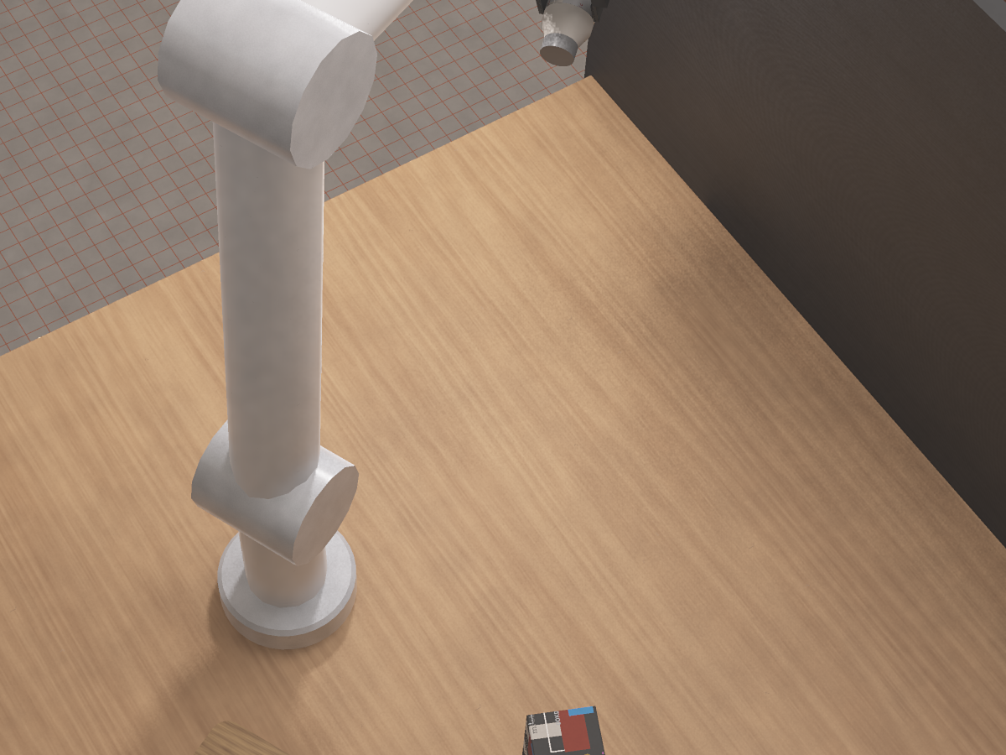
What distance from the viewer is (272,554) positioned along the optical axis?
62.48 inches

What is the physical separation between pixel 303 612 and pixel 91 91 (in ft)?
5.580

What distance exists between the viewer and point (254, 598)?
167.4cm

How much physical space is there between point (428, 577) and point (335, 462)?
0.236m

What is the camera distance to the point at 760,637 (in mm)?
1709

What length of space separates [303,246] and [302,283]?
38 mm

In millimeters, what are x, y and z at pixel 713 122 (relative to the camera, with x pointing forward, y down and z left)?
(1879, -250, -206)

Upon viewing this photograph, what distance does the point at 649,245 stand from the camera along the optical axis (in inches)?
76.48

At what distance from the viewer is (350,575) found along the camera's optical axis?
1.690m

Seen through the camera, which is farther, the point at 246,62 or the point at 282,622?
the point at 282,622

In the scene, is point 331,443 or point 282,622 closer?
point 282,622

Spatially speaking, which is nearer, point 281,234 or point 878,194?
point 281,234

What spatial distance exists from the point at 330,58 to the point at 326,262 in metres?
0.777

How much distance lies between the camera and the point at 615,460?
1.804m

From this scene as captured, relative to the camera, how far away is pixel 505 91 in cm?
317.7

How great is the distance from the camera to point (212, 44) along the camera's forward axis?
115.4 cm

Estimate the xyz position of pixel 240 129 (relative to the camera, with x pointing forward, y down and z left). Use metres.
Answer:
(1.178, -0.152, 0.162)

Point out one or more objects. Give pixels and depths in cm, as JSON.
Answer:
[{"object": "bottle", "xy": [565, 29], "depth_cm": 160.8}]
